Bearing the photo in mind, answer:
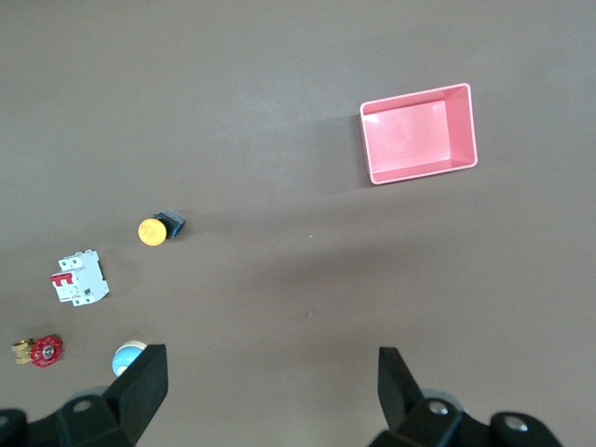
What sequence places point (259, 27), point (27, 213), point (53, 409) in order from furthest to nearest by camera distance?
1. point (53, 409)
2. point (27, 213)
3. point (259, 27)

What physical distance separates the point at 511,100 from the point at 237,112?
0.410 meters

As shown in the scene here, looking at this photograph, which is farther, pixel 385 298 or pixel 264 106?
pixel 385 298

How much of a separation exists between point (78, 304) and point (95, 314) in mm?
65

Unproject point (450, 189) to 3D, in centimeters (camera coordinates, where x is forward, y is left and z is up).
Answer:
(55.8, -23.3, 5.5)

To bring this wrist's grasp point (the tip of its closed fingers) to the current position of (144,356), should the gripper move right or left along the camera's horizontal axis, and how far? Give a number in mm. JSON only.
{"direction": "left", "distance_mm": 48}

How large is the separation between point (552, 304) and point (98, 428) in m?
0.685

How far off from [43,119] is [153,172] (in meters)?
0.186

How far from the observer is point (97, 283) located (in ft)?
1.889

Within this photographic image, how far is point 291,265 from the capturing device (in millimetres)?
587

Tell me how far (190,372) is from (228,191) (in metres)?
0.328

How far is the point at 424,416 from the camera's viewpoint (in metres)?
0.102

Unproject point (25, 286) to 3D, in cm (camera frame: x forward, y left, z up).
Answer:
(60.3, 46.5, -10.4)

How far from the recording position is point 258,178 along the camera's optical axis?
56.1 cm

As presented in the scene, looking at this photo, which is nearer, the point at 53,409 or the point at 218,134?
the point at 218,134

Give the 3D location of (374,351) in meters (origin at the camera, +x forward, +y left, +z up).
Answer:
(0.611, -0.127, -0.215)

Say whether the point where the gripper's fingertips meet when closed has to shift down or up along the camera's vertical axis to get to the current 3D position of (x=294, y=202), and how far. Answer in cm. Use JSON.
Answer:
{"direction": "up", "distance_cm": 9.5}

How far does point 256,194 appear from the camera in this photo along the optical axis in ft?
1.857

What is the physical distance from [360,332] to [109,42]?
59.8 cm

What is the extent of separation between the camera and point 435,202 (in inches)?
22.13

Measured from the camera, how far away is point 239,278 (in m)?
0.593

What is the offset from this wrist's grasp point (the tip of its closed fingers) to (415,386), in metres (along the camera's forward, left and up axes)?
(-0.046, -0.049, 0.007)

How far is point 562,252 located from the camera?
1.876 feet

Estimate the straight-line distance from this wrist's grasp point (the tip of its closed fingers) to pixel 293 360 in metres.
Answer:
0.486

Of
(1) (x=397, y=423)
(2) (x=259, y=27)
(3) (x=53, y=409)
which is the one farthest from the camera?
(3) (x=53, y=409)

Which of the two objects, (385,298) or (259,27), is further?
(385,298)

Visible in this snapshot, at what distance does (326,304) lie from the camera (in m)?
0.598
